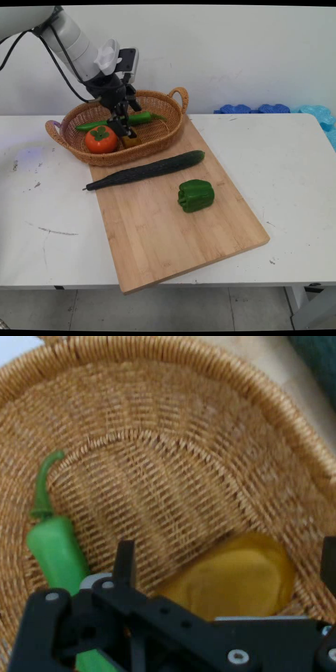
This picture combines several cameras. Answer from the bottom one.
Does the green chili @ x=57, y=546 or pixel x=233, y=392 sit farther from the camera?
The green chili @ x=57, y=546
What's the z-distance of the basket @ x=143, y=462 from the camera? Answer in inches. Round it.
Approx. 12 in
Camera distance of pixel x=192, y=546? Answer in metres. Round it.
Approx. 0.28 m
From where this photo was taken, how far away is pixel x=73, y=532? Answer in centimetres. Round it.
Approx. 29 cm
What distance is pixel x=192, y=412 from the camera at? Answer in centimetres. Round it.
Approx. 28 cm
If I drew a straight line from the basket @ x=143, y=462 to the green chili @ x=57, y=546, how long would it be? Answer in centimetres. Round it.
Approx. 8 cm
